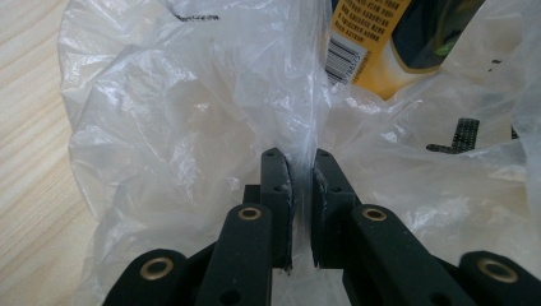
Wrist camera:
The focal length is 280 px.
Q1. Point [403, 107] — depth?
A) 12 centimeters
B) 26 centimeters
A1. A

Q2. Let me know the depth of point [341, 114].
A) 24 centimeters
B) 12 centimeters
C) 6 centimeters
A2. B

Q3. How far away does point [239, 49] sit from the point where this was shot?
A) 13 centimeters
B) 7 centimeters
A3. A

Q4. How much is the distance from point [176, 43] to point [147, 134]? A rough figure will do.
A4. 5 centimeters.

